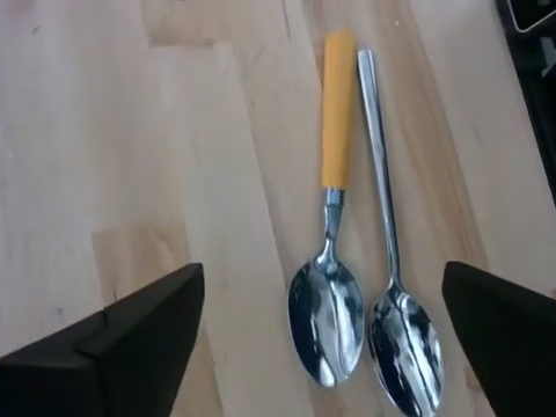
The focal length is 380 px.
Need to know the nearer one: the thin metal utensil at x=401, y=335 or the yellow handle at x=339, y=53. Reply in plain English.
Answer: From the camera's viewpoint, the closer of the thin metal utensil at x=401, y=335 and the yellow handle at x=339, y=53 is the thin metal utensil.
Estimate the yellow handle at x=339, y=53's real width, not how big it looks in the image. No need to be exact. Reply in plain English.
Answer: From the image, the width of the yellow handle at x=339, y=53 is estimated at 18 millimeters.
